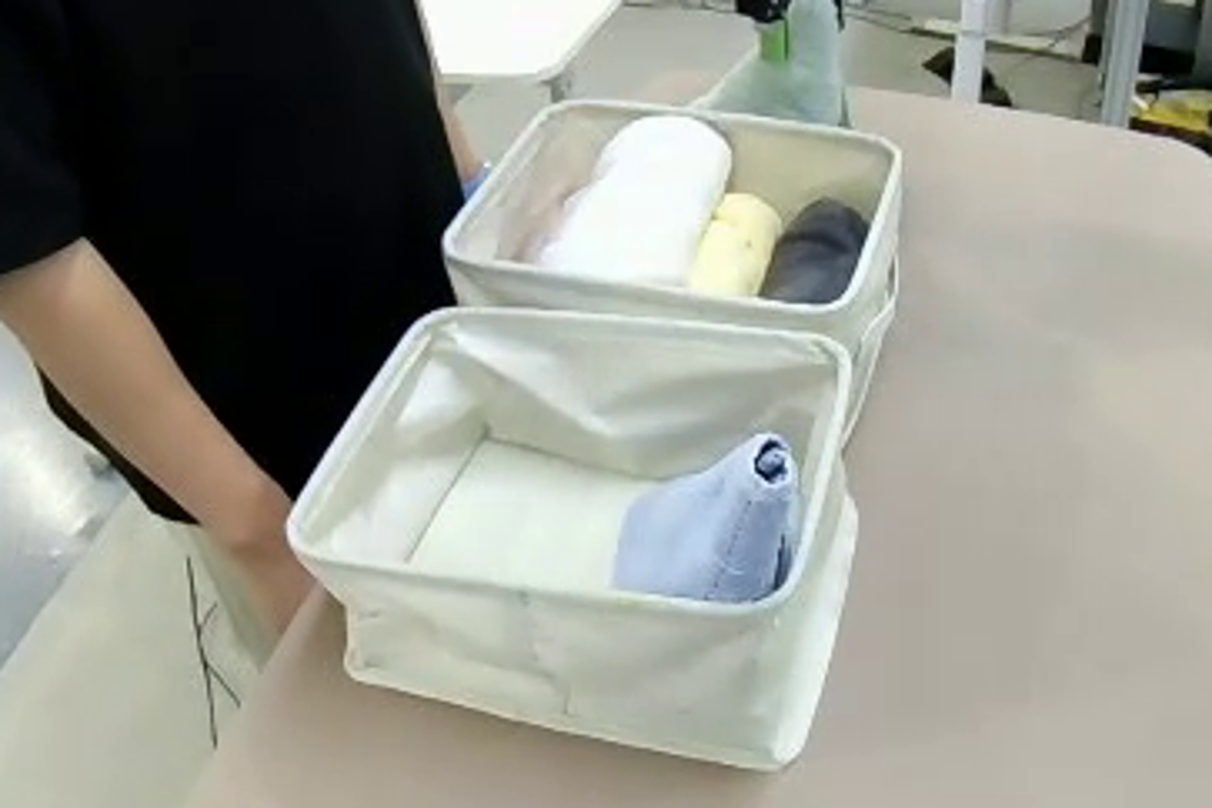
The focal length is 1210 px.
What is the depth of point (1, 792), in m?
1.700
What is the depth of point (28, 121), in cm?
59.2
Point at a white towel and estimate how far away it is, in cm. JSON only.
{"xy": [629, 228], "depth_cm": 78.2}
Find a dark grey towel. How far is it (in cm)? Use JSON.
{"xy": [823, 245], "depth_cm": 85.4}
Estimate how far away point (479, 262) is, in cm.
76.7
